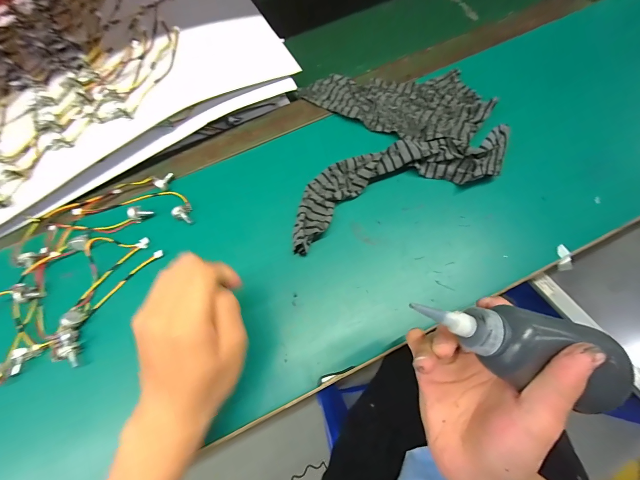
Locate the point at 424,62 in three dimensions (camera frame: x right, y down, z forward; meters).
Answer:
(0.163, -0.278, 0.437)

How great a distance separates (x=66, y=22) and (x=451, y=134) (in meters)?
0.547

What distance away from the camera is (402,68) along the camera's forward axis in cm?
42.4

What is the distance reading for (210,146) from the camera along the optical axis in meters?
0.381

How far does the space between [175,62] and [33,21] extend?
8.92 inches

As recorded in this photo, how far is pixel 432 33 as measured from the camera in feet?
1.734

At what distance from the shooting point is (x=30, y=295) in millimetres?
314

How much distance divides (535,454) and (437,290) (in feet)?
0.489

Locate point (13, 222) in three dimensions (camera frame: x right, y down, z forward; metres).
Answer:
(-0.381, -0.022, 0.347)

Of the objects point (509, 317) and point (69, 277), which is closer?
point (509, 317)

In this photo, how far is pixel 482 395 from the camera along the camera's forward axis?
21.8 cm

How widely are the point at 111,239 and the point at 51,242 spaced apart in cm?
7.5

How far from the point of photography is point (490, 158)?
318mm

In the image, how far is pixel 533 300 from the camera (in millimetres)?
664

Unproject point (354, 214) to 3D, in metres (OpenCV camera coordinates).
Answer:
(0.042, -0.031, 0.339)

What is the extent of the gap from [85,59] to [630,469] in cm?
157.5

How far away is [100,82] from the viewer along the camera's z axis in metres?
0.345

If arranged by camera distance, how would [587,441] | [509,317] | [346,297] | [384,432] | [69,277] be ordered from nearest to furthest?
[509,317] → [346,297] → [69,277] → [384,432] → [587,441]

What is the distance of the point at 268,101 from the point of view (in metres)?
0.405

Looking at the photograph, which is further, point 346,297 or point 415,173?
point 415,173

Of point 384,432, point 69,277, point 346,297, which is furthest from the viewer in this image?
point 384,432

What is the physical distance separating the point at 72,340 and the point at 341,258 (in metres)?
0.296

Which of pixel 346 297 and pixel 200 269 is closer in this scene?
pixel 200 269
